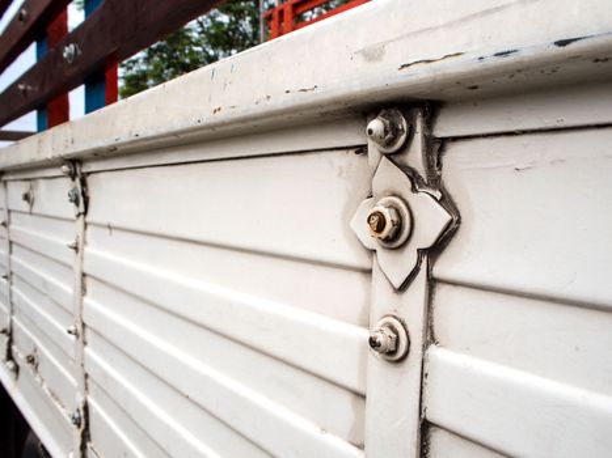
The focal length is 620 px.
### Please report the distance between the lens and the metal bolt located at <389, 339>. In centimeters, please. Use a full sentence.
The estimated depth of the metal bolt located at <389, 339> from the camera is 33.7 cm.

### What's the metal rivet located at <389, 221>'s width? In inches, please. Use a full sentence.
From the image, the width of the metal rivet located at <389, 221> is estimated at 1.1 in.

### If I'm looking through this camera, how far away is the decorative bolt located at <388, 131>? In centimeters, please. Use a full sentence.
Relative to the camera, the decorative bolt located at <388, 131> sits at a depth of 33.3 cm.

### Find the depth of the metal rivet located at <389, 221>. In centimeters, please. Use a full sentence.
The range from the camera to the metal rivet located at <389, 221> is 33.4 cm.

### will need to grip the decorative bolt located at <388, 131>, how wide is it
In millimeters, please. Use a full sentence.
The width across the decorative bolt located at <388, 131> works out to 24 mm.

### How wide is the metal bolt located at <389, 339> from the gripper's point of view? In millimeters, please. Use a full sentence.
The metal bolt located at <389, 339> measures 24 mm across.

